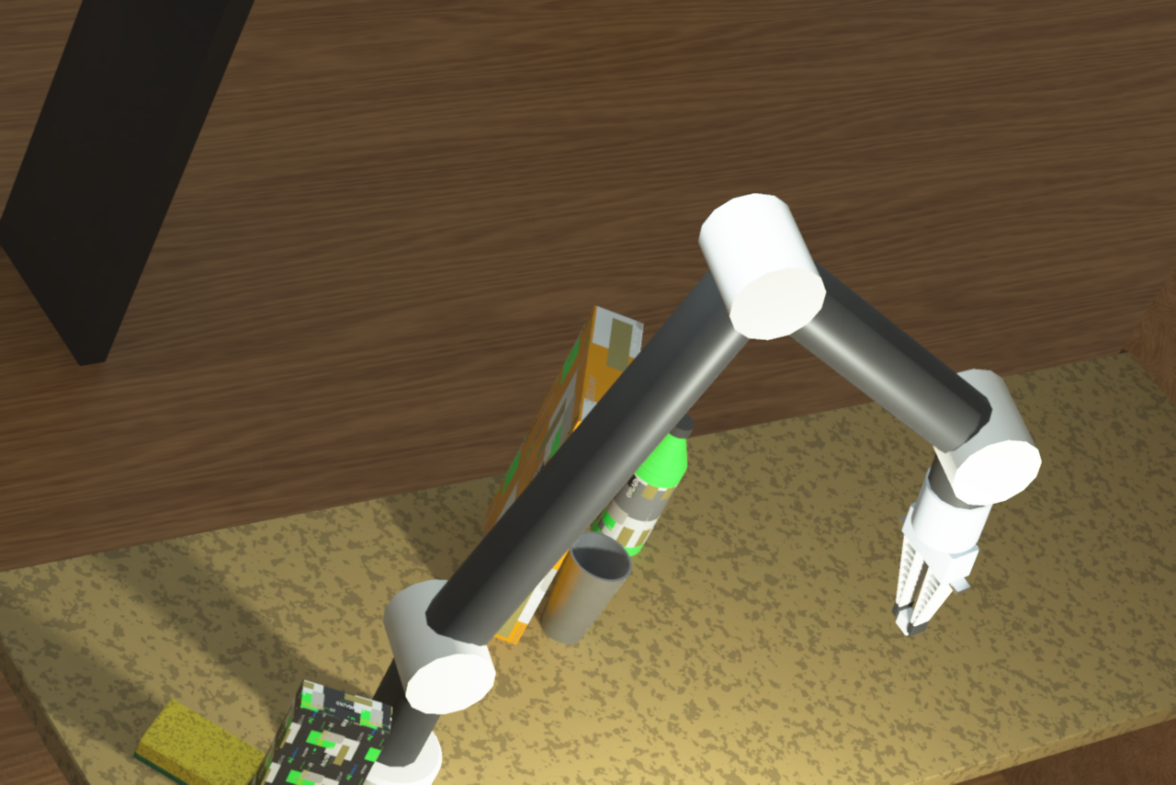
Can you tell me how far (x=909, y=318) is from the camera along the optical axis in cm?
556.5

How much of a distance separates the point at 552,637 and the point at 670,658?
140 mm

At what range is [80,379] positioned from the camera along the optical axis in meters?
4.71

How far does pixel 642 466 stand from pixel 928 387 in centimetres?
61.5

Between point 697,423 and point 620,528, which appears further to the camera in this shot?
point 697,423

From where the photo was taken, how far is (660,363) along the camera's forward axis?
3169 mm

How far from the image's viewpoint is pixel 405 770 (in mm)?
3467

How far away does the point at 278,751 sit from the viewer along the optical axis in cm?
331.5

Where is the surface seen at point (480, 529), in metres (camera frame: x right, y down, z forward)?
(-0.118, 0.150, 3.823)

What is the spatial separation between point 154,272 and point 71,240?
25.2cm

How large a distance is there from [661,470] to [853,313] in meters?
0.67

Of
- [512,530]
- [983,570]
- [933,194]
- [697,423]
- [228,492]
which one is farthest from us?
[933,194]

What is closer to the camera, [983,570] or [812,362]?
[983,570]

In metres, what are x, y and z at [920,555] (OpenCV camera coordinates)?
(0.334, 0.164, 3.510)

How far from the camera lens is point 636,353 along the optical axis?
3.63 metres

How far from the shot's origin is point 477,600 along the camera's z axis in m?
3.33

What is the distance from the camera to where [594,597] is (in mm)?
3688
